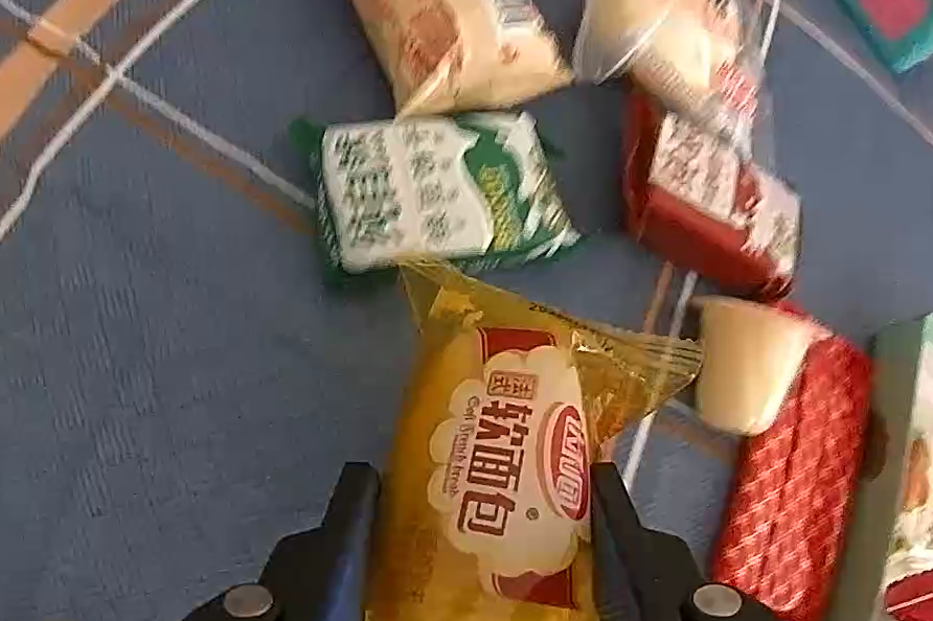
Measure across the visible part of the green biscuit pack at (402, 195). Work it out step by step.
True size ≈ 6.4 cm
Opposite edges: (319, 200), (554, 186)
Apparent size = √((554 - 319)² + (200 - 186)²) = 235 px
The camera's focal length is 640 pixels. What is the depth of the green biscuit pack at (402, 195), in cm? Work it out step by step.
Distance = focal length · true size / apparent size = 640 · 6.4 / 235 = 17.4 cm
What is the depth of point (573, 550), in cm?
9.5
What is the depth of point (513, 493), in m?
0.096
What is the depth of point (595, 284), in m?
0.199
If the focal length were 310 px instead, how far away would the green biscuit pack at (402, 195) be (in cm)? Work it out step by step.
Distance = focal length · true size / apparent size = 310 · 6.4 / 235 = 8.4 cm
